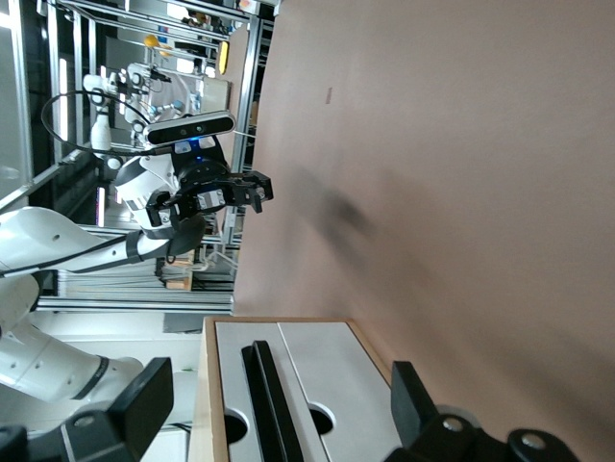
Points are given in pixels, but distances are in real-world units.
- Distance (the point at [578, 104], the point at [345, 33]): 47 centimetres
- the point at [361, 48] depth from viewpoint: 56 centimetres
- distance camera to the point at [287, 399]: 36 centimetres
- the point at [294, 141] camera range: 86 centimetres
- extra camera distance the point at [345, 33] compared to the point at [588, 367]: 40 centimetres
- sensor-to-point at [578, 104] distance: 24 centimetres
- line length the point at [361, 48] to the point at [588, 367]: 50 centimetres
